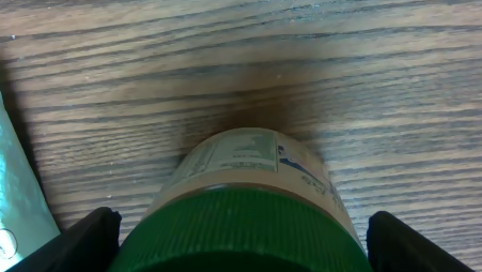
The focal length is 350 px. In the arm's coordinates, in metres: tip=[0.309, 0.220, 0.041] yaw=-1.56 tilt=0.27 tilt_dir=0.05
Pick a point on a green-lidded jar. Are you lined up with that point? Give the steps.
Green-lidded jar: at (245, 230)
Going straight down, the gripper lands at: (253, 165)
Error right in the image ≈ -0.001 m
Error up in the image ≈ 0.016 m, after correcting for the viewing angle (in raw pixels, the point is below the landing spot)
Image right, in the arm's axes = (cos(yaw), sin(yaw)) = (cos(-1.56), sin(-1.56)) = (0.011, -1.000)
Image up, in the arm's axes = (-sin(yaw), cos(yaw)) = (1.000, 0.011)
Move = error right × image right + error up × image up = -0.001 × (0.011, -1.000) + 0.016 × (1.000, 0.011) = (0.016, 0.001) m
New position = tip + move = (0.309, 0.220) + (0.016, 0.001) = (0.325, 0.221) m
Length of the move = √(0.016² + 0.001²) = 0.016 m
Lined up (within 0.02 m)? 0.016 < 0.02, so yes
